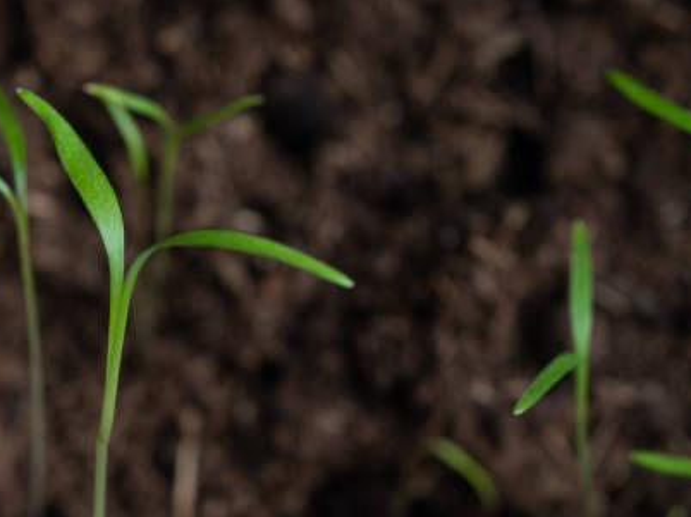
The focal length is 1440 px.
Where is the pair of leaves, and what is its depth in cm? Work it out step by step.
Location: (574, 322)
Endpoints: (519, 414), (583, 222)
Size in the image = sqrt((583 - 519)^2 + (414 - 222)^2) = 202 px
Real size ≈ 1.9 cm
Distance from the camera = focal length * real size / size in the image = 1440 * 1.9 / 202 = 13.5 cm
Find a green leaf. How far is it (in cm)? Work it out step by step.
Location: (86, 182)
Endpoints: (26, 90), (122, 282)
Size in the image = sqrt((122 - 26)^2 + (282 - 90)^2) = 215 px
Real size ≈ 1.7 cm
Distance from the camera = focal length * real size / size in the image = 1440 * 1.7 / 215 = 11.4 cm
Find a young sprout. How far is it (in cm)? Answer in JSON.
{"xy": [24, 268], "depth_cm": 13.3}
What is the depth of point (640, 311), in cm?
15.9
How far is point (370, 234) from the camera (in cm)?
16.1
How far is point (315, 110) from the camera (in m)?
0.17
